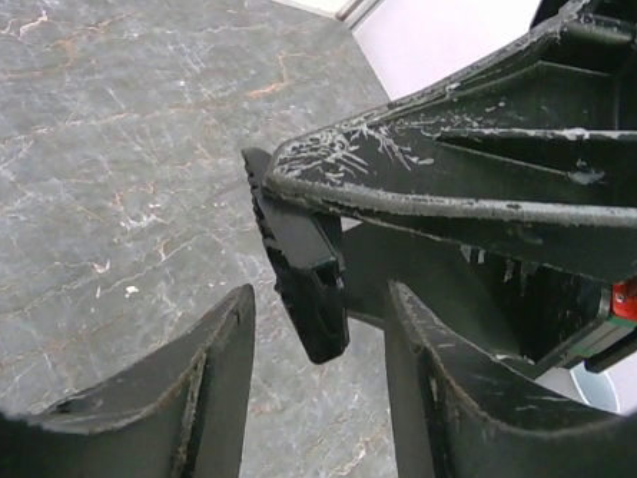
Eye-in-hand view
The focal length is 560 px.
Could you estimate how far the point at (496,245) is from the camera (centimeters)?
~11.7 cm.
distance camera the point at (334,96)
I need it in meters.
~0.697 m.
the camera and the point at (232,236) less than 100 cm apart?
Yep.
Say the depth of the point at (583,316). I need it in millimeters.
~139 mm.
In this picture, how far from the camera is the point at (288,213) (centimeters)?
~12.7 cm.
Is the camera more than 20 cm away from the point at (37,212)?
Yep.
